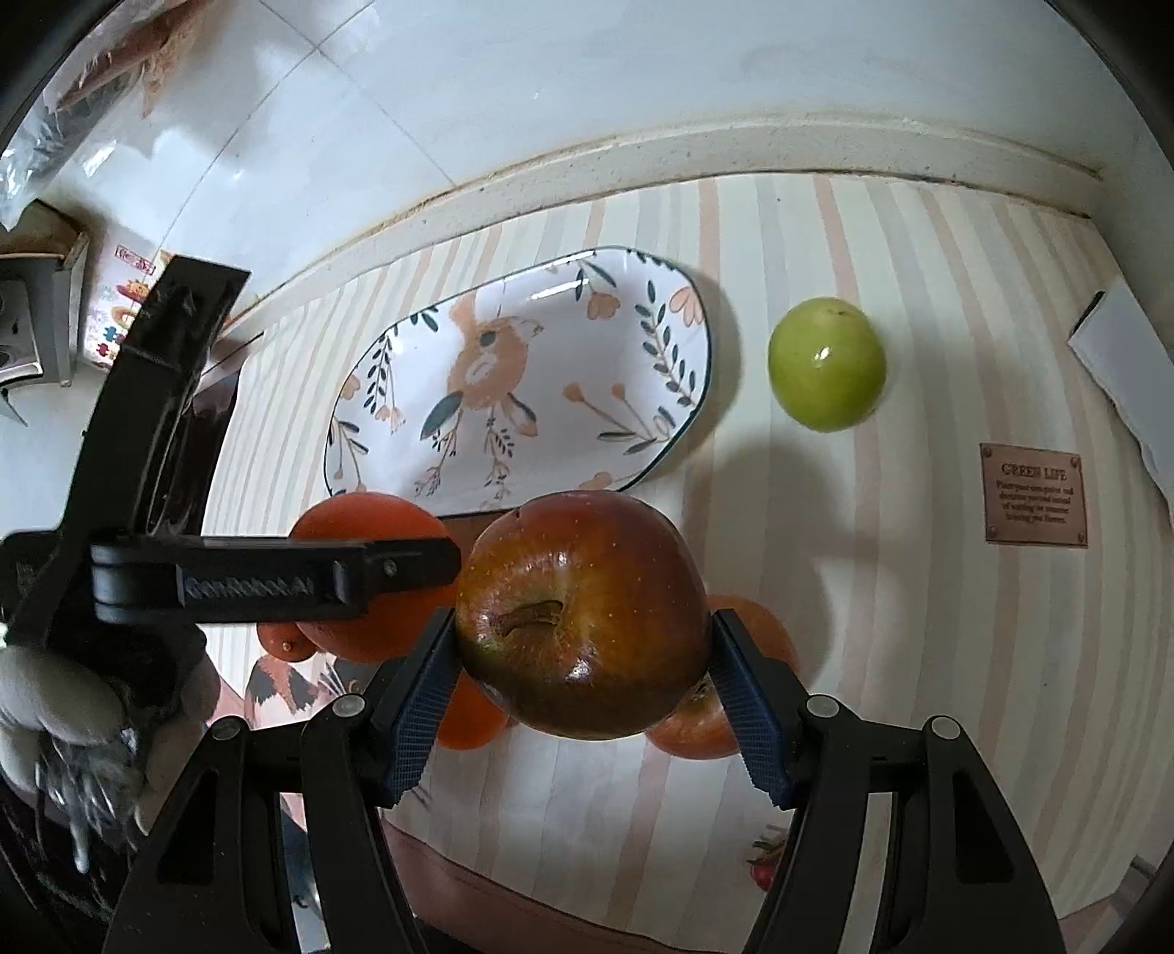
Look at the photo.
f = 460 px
**Can you tell whether the red apple near 580,601 is broader than 10cm?
A. No
B. Yes**
A.

**what is distance between the red apple near 580,601 and the floral oval plate near 560,376
A. 5.2cm
B. 9.8cm
C. 35.4cm
D. 18.7cm**
D.

**Tell me the distance between the camera and the orange near 393,621.
A. 16.0cm
B. 23.8cm**
A.

**How far off is the green fruit near 825,356 from the orange near 393,621?
A. 13.5cm
B. 19.5cm
C. 6.5cm
D. 9.4cm**
B.

